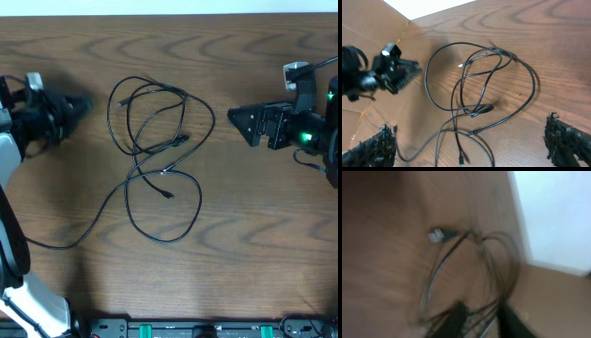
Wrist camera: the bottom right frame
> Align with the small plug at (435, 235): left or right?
left
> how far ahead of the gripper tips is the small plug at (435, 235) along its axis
around 11.3 cm
